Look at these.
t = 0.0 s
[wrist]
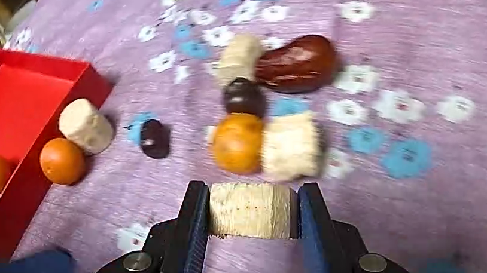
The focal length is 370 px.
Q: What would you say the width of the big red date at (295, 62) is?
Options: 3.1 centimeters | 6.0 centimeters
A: 3.1 centimeters
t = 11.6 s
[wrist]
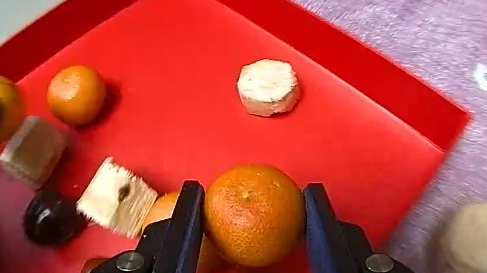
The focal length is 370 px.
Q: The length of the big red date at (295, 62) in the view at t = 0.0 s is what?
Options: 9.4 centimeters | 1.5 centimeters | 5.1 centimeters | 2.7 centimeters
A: 5.1 centimeters
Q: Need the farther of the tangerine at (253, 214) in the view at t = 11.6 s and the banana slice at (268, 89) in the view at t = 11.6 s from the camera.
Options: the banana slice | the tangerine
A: the banana slice
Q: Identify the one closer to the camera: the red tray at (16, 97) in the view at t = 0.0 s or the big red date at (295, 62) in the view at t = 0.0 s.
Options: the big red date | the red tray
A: the big red date
